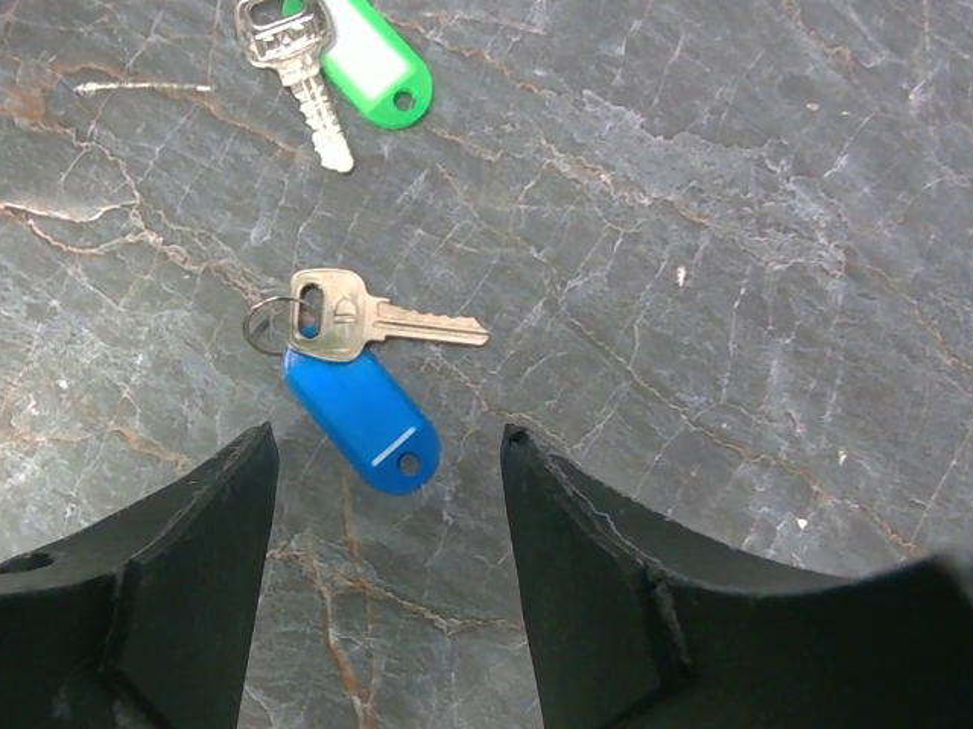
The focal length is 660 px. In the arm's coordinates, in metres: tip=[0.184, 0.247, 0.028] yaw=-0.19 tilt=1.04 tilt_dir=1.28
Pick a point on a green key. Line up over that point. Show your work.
Green key: pixel (373, 67)
Going straight down, the gripper lands at: (378, 442)
Gap right in the image ≈ -0.002 m
Gap up in the image ≈ 0.100 m
Image right, in the arm's axes = (cos(yaw), sin(yaw)) = (cos(-0.19), sin(-0.19)) = (0.982, -0.189)
Image up, in the arm's axes = (-sin(yaw), cos(yaw)) = (0.189, 0.982)
Move = gap right * image right + gap up * image up = -0.002 * (0.982, -0.189) + 0.100 * (0.189, 0.982) = (0.017, 0.099) m
Goal = tip + move = (0.184, 0.247) + (0.017, 0.099) = (0.201, 0.346) m
Distance to move = sqrt(0.017^2 + 0.099^2) = 0.100 m
Lined up before moving (within 0.02 m)? 0.100 >= 0.02, so no
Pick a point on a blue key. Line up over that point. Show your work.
Blue key: pixel (351, 395)
Going straight down, the gripper lands at: (378, 442)
Gap right in the image ≈ -0.006 m
Gap up in the image ≈ 0.012 m
Image right, in the arm's axes = (cos(yaw), sin(yaw)) = (cos(-0.19), sin(-0.19)) = (0.982, -0.189)
Image up, in the arm's axes = (-sin(yaw), cos(yaw)) = (0.189, 0.982)
Move = gap right * image right + gap up * image up = -0.006 * (0.982, -0.189) + 0.012 * (0.189, 0.982) = (-0.004, 0.013) m
Goal = tip + move = (0.184, 0.247) + (-0.004, 0.013) = (0.180, 0.260) m
Distance to move = sqrt((-0.004)^2 + 0.013^2) = 0.014 m
Lined up before moving (within 0.02 m)? 0.014 < 0.02, so yes
